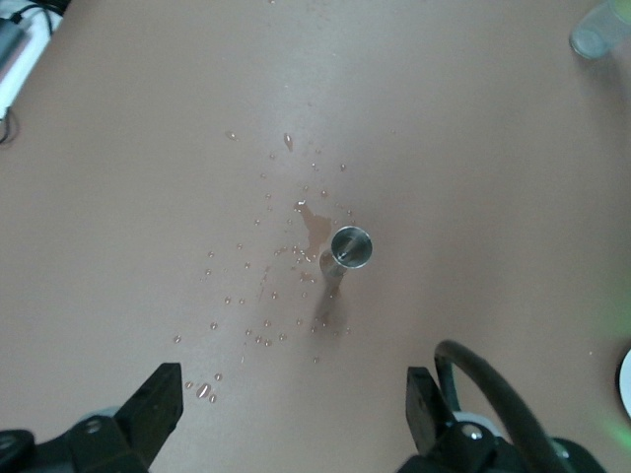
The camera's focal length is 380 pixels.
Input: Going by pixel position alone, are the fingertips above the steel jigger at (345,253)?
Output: Nope.
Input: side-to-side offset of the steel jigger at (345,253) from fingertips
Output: Right by 4.1cm.
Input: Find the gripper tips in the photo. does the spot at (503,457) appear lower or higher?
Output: Lower.
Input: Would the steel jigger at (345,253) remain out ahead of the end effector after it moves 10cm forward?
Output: Yep.
